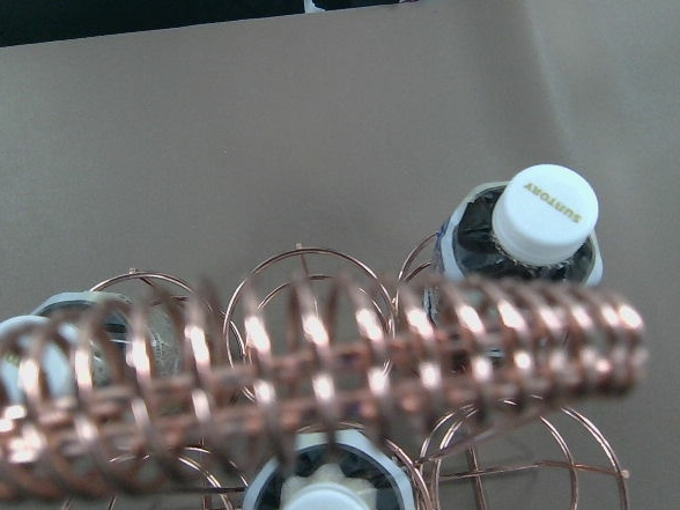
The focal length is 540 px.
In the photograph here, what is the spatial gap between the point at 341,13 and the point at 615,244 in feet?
0.960

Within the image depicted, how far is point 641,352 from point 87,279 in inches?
15.04

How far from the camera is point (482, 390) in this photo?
0.490 feet

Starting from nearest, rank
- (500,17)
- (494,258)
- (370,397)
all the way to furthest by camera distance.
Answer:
(370,397) → (494,258) → (500,17)

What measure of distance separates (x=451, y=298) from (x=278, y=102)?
31.3 centimetres

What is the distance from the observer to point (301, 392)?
160 mm

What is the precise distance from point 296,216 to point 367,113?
0.343 ft

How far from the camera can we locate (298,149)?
0.425 meters

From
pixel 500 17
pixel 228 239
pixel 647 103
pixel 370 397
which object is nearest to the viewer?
pixel 370 397

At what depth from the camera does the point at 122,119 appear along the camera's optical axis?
0.438 m

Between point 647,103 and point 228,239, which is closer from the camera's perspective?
point 228,239

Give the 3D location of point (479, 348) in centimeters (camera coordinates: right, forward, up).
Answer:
(3.9, 15.2, -2.6)

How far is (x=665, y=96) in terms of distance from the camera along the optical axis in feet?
1.420

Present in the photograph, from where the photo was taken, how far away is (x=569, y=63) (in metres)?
0.445

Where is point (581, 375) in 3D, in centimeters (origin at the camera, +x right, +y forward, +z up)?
(7.3, 16.4, -3.6)

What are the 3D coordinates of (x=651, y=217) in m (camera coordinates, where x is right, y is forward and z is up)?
(0.230, 0.401, 0.027)

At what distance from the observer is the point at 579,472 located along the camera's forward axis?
34.9cm

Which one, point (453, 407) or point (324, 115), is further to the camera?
point (324, 115)

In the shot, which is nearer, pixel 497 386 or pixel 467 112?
pixel 497 386

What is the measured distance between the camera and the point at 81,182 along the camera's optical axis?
420 mm

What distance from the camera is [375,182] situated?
1.363 ft

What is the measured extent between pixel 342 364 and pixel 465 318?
0.039 metres

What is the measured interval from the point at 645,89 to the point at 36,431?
1.563 feet
